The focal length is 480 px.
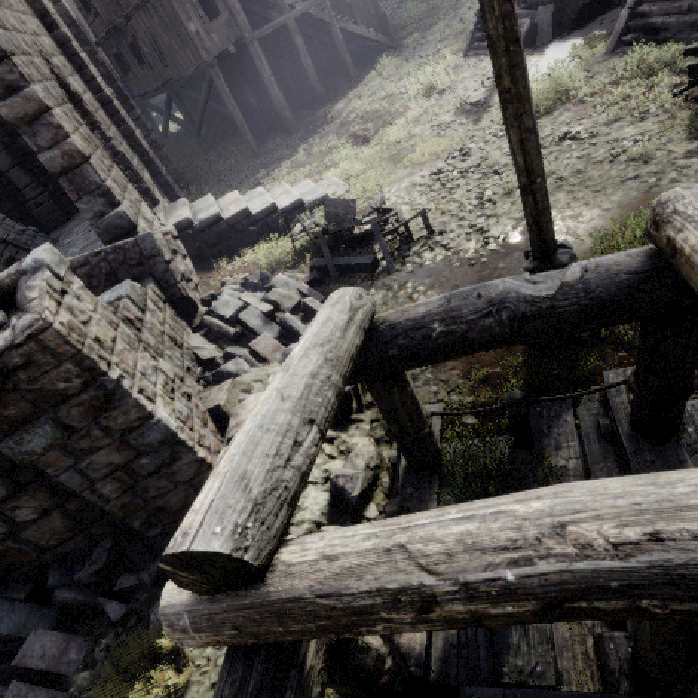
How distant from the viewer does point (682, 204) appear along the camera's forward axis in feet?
8.88

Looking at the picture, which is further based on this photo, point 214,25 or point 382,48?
point 382,48

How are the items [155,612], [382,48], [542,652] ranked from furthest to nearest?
[382,48] → [155,612] → [542,652]

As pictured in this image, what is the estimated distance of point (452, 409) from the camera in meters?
6.39

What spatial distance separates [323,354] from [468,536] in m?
1.60

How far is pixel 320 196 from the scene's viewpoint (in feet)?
46.8

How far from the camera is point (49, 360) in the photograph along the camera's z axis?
4597 millimetres

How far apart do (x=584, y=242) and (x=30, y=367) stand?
7805 mm

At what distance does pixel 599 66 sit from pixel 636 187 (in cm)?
695

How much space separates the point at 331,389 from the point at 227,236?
40.2ft

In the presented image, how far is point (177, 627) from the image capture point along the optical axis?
2.06 m

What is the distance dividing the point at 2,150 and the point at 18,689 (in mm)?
20681

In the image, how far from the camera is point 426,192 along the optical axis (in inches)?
469

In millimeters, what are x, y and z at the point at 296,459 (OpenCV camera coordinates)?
(-240, 522, 2182)

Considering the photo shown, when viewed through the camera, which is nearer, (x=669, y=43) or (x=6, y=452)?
(x=6, y=452)

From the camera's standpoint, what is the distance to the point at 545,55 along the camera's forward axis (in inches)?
616

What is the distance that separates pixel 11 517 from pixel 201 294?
19.4ft

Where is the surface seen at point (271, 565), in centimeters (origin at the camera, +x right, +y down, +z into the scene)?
(-32, 90, 190)

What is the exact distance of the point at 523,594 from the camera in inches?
53.4

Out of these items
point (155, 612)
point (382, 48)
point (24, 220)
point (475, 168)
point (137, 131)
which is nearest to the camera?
point (155, 612)

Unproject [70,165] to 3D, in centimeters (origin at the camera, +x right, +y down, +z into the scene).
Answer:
(-546, -355, 998)

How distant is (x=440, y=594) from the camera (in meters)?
1.48

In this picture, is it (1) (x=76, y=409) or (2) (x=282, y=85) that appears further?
(2) (x=282, y=85)
